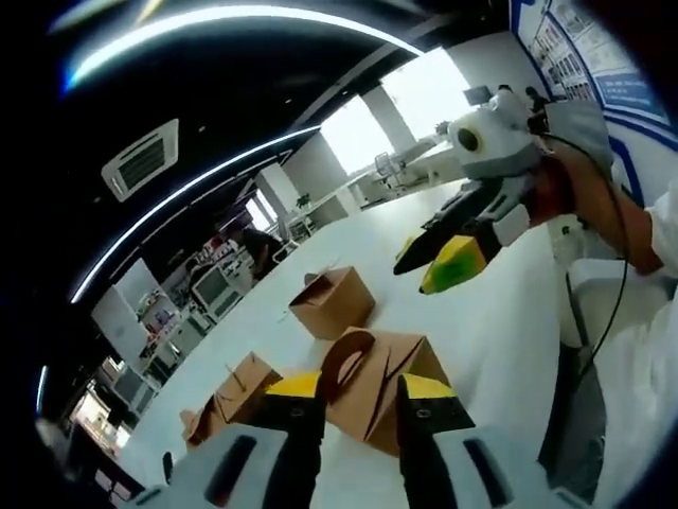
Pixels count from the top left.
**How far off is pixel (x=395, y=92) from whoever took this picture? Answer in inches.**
129.4 in.

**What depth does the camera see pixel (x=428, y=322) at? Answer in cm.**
29.1 cm.

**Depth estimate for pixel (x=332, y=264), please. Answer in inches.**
27.6 in.

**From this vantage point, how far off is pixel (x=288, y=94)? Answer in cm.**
267.7 cm.

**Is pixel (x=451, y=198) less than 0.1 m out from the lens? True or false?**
False.

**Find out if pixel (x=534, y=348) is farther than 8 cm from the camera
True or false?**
True.

